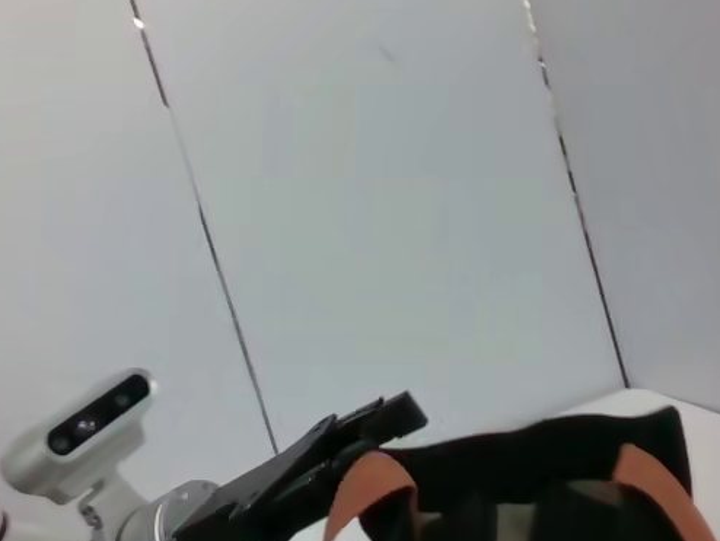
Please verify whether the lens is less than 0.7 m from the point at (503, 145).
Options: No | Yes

No

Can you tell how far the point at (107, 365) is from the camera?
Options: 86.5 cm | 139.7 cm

86.5 cm

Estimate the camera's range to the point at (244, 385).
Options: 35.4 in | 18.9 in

35.4 in

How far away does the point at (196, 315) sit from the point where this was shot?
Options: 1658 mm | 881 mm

881 mm

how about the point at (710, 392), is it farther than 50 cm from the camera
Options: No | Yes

Yes

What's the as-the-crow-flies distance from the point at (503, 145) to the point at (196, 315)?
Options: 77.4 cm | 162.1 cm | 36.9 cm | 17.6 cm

36.9 cm

